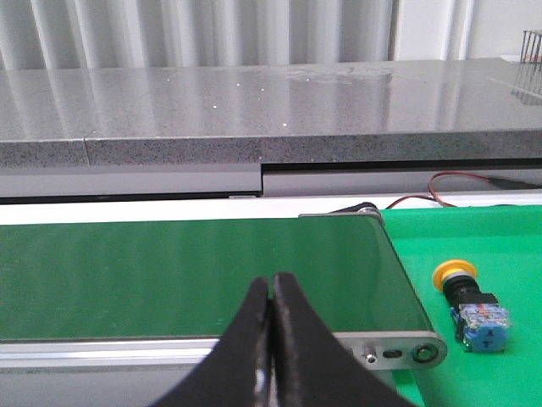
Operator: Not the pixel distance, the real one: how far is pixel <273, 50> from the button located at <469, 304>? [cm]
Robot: 79.8
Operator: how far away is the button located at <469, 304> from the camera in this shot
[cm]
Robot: 33.2
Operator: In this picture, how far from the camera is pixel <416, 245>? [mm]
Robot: 463
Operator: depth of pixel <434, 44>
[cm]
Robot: 100.5
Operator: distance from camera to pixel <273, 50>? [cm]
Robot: 99.1
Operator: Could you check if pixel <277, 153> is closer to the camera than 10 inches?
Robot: No
